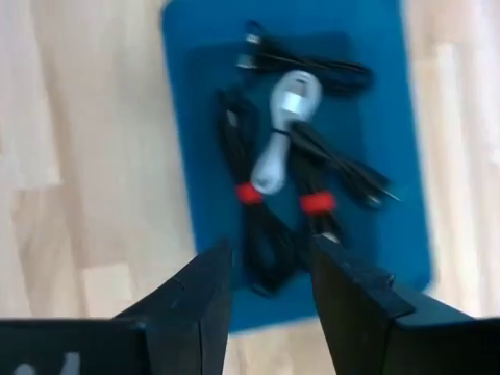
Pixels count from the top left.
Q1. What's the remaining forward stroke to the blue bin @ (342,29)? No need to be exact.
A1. Approximately 24 cm.

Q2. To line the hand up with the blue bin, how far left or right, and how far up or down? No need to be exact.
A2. 8 cm right, 8 cm up.

